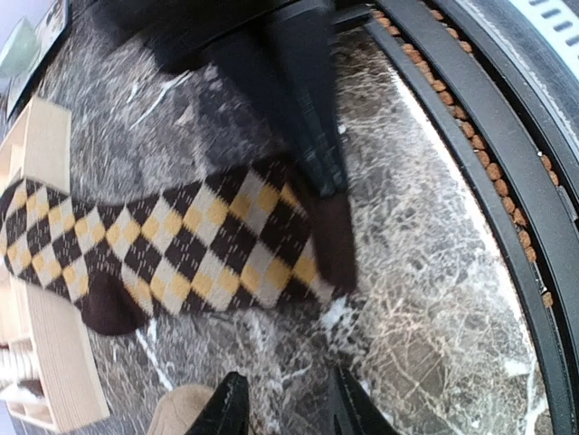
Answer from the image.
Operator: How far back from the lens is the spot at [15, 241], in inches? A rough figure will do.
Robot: ~7in.
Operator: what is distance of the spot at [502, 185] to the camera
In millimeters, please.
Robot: ~120mm.
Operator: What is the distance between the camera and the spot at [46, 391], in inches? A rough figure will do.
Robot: ~6in.
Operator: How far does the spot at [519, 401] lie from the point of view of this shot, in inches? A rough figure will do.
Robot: ~4in.
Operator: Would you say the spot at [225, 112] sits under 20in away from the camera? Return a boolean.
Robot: True
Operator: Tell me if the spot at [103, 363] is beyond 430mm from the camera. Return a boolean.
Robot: False
